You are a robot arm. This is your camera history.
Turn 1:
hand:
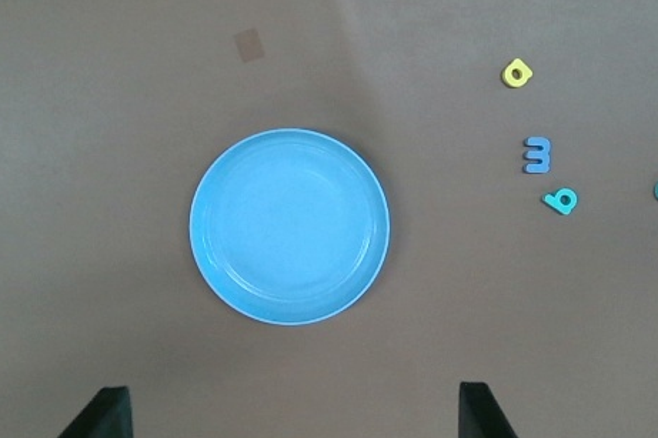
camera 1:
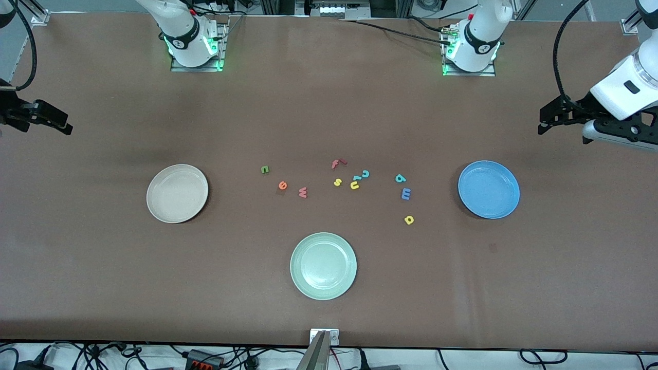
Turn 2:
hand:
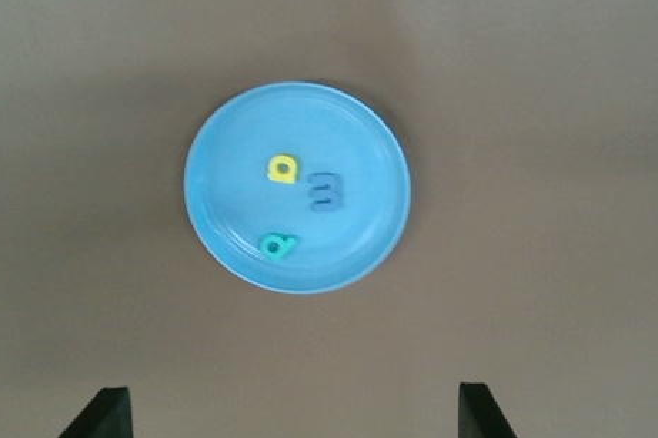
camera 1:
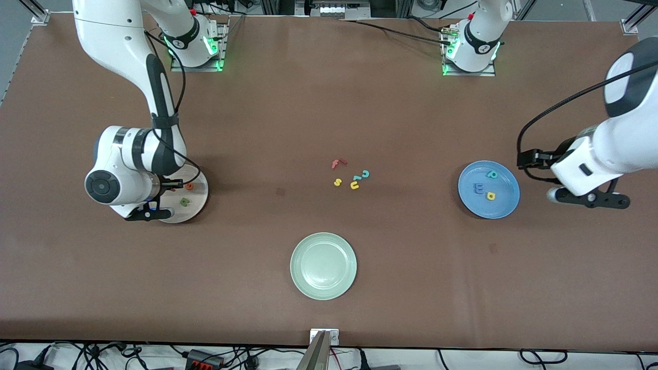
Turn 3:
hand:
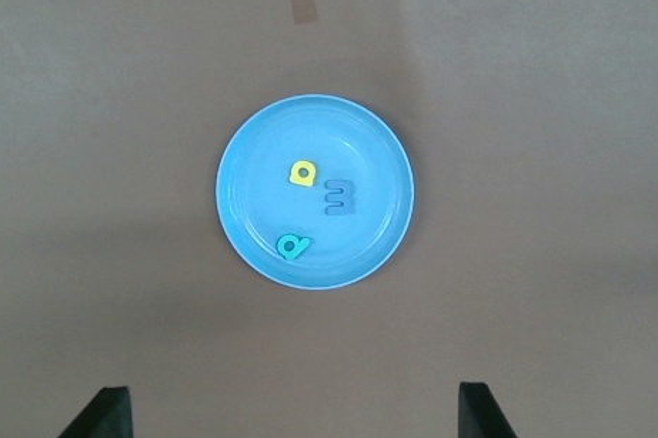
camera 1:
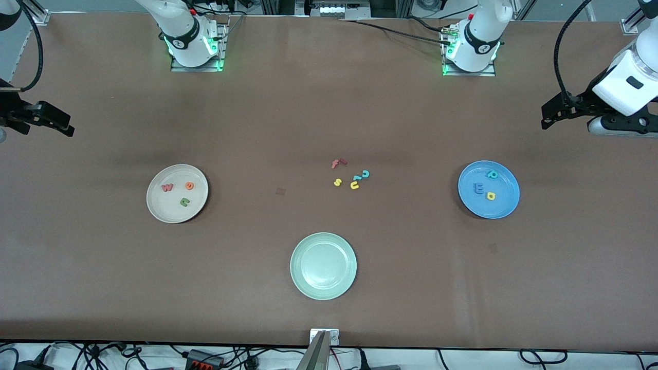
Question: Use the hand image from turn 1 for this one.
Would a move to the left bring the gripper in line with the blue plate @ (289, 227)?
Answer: yep

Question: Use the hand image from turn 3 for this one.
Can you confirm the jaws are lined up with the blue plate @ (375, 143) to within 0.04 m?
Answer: nope

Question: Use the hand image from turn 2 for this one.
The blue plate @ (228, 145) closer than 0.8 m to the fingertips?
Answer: yep

